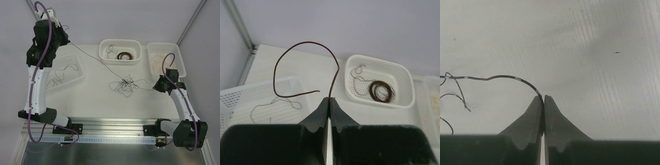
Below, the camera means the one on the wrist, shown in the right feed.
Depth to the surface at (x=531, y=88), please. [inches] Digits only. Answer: 10.8
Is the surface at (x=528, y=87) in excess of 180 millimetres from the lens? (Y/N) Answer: Y
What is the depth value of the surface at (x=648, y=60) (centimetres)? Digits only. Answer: 21.7
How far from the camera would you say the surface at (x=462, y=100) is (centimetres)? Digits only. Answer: 32.1
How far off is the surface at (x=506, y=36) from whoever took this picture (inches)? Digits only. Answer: 10.2
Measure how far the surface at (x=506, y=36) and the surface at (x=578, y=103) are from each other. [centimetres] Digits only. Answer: 12.0
